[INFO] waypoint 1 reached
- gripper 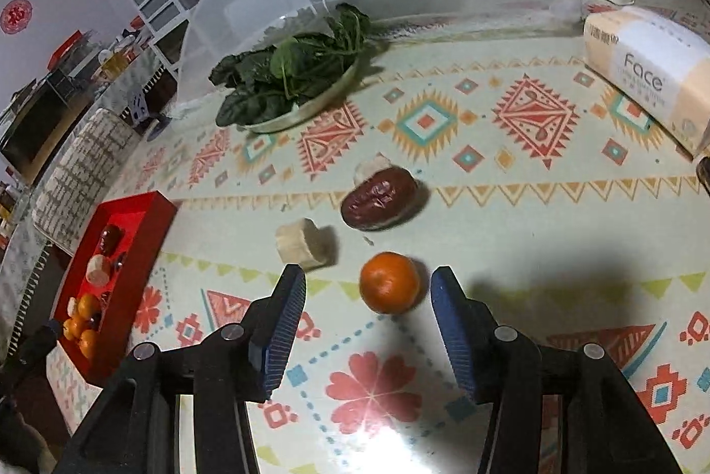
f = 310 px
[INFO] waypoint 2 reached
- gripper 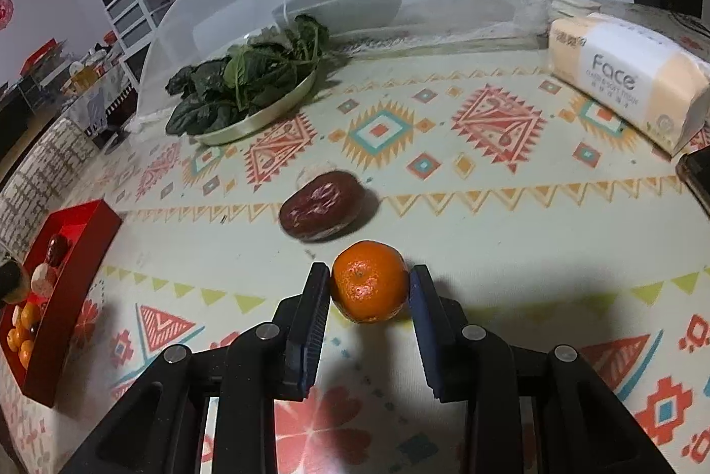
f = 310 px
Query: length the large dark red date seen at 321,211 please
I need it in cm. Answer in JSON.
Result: {"result_cm": 5.0}
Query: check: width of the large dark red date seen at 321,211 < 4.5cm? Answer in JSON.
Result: {"result": true}
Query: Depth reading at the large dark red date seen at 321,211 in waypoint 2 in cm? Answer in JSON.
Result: {"result_cm": 16.4}
